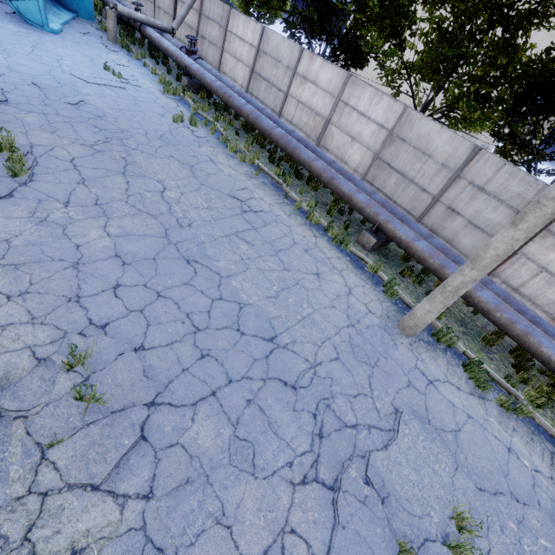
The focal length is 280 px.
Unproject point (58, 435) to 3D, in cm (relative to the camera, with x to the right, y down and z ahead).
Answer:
(-243, 176, 308)

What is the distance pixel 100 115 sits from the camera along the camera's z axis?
8750mm

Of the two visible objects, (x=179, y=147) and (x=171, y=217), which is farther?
(x=179, y=147)

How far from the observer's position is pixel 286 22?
16078 millimetres

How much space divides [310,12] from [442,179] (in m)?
17.2

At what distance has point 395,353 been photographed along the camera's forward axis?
6.13 m

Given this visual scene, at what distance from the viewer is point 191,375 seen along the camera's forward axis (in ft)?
13.5

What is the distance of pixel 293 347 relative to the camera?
5.20 metres

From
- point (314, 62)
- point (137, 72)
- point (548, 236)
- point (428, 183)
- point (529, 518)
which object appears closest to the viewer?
point (529, 518)

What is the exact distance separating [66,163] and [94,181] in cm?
84

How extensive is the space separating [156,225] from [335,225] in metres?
5.84

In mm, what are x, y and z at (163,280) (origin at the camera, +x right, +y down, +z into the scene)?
(-2117, 56, 5152)

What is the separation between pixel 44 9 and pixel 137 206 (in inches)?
524

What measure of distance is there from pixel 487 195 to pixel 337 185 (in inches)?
186

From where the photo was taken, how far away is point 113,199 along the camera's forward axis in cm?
622

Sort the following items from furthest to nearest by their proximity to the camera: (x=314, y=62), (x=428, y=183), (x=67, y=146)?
(x=314, y=62) → (x=428, y=183) → (x=67, y=146)

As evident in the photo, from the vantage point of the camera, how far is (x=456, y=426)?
5.34 meters

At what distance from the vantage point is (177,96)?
1290 centimetres

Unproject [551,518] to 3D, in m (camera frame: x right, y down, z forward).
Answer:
(4.66, 4.08, 4.71)

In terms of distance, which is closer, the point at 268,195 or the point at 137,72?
the point at 268,195

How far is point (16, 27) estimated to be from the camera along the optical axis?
1139cm

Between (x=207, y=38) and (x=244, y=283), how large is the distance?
17920 mm

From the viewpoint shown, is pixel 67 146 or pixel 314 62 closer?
pixel 67 146
